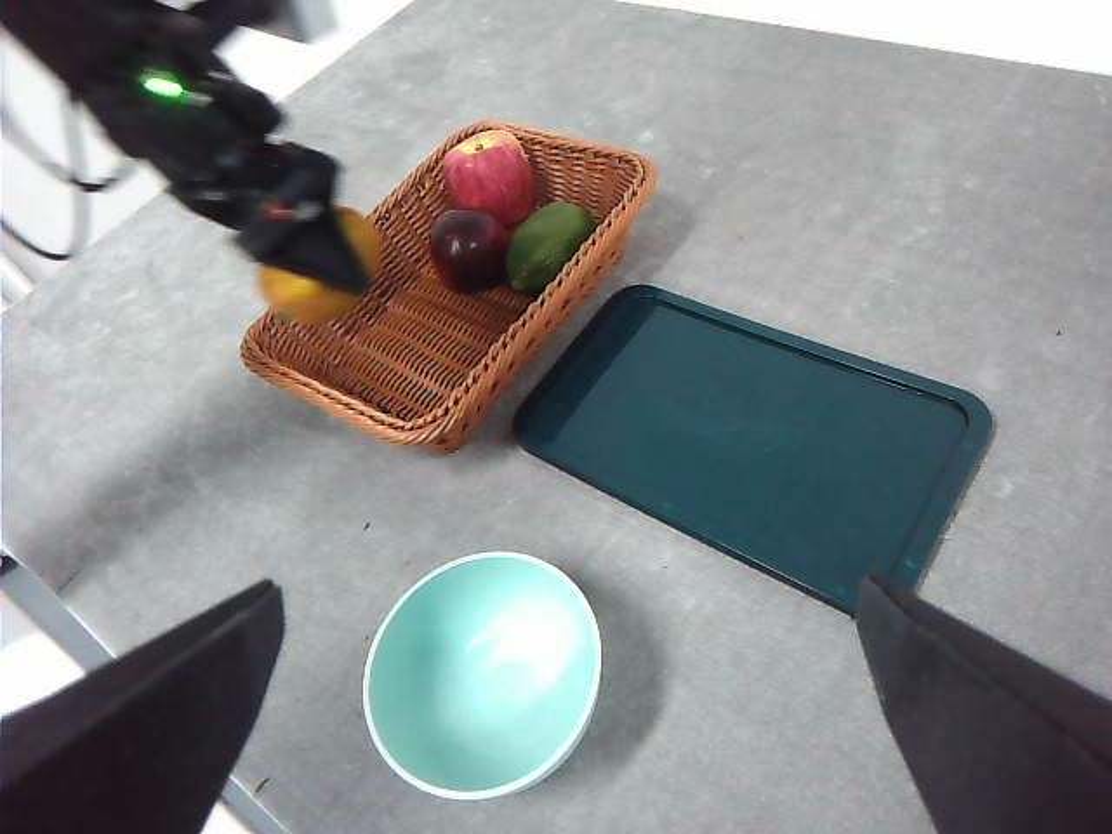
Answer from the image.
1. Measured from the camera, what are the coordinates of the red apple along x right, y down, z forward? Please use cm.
[-6.1, -18.3, 59.3]
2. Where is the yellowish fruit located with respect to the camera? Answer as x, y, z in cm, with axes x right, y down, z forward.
[-15.5, -6.8, 46.2]
